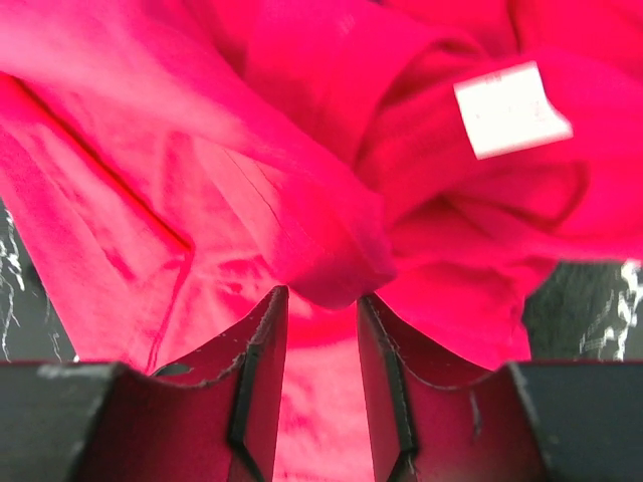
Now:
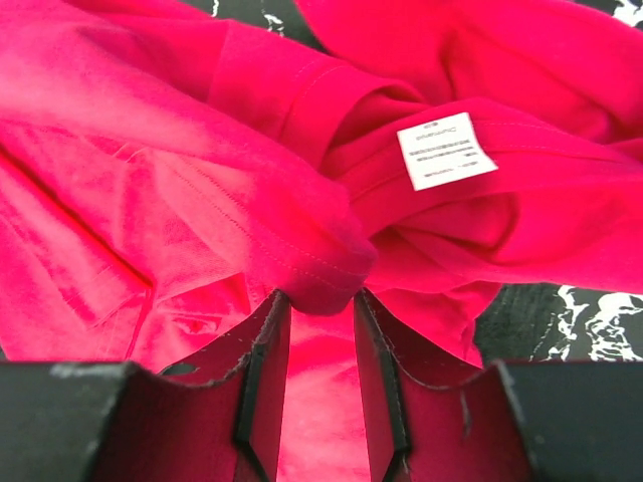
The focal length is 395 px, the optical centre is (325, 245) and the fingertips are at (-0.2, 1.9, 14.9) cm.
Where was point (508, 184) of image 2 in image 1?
[581, 150]
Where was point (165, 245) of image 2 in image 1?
[203, 211]
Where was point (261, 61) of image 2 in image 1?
[305, 18]
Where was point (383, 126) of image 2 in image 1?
[439, 84]
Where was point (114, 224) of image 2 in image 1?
[154, 186]
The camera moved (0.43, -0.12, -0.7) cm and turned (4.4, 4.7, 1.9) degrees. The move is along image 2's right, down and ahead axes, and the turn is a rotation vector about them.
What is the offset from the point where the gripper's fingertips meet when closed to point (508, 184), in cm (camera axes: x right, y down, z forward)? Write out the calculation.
Same point in image 1: (581, 150)
Lens distortion: small
Without the rotation = (581, 150) rotated by (-4.4, -4.7, -1.9) degrees = (531, 178)
Shift in x = 531 - 508 = 23 px
Pixels from centre = 531 - 325 = 206 px
Depth = (focal length * move right - pixels from centre * move ahead) / shift = (395 * 0.43 - 206 * (-0.7)) / 23 = (169.85 - (-144.2)) / 23 = 314.05 / 23 = 13.7 cm
Right of the camera = (x - centre x) * depth / focal length = (508 - 325) * 13.7 / 395 = 6.3 cm
Down from the camera = (y - centre y) * depth / focal length = (184 - 245) * 13.7 / 395 = -2.1 cm
Offset = (right, down, depth) - fingertips = (6.3, -2.1, 13.7) - (-0.2, 1.9, 14.9) = (6.5, -4.0, -1.2) cm
Between the fingers? no
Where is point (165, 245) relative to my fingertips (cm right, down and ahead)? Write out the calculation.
Same point in image 1: (203, 211)
Lens distortion: small
Without the rotation = (203, 211) rotated by (-4.4, -4.7, -1.9) degrees = (166, 246)
Shift in x = 166 - 165 = 1 px, too small to triangulate
Estimated depth ~ 17.8 cm
Right of the camera = (x - centre x) * depth / focal length = (165 - 325) * 17.8 / 395 = -7.2 cm
Down from the camera = (y - centre y) * depth / focal length = (245 - 245) * 17.8 / 395 = 0.0 cm
Offset = (right, down, depth) - fingertips = (-7.2, 0.0, 17.8) - (-0.2, 1.9, 14.9) = (-7.0, -1.9, 2.9) cm
Between the fingers? no
